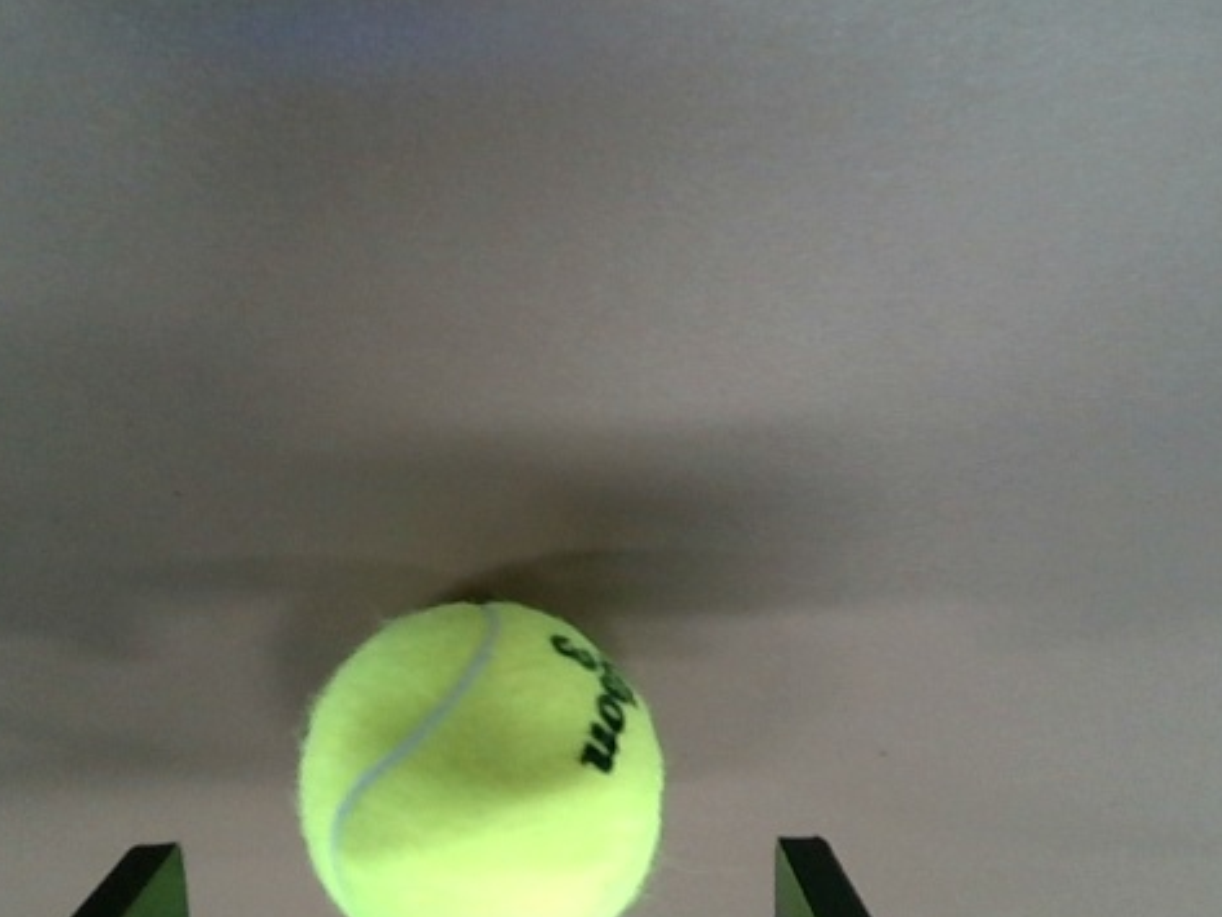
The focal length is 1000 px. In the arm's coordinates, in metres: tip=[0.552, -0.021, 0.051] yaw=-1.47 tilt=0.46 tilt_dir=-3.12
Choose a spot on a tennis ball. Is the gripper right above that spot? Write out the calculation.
Tennis ball: at (481, 763)
Where the gripper would land: (482, 858)
Offset right in the image: about 0.000 m
Offset up in the image: about 0.015 m
Image right, in the arm's axes = (cos(yaw), sin(yaw)) = (cos(-1.47), sin(-1.47)) = (0.101, -0.995)
Image up, in the arm's axes = (-sin(yaw), cos(yaw)) = (0.995, 0.101)
Move = offset right * image right + offset up * image up = 0.000 * (0.101, -0.995) + 0.015 * (0.995, 0.101) = (0.015, 0.002) m
New position = tip + move = (0.552, -0.021) + (0.015, 0.002) = (0.567, -0.019) m
Distance to move = sqrt(0.015^2 + 0.002^2) = 0.015 m
Lined up (within 0.02 m)? 0.015 < 0.02, so yes
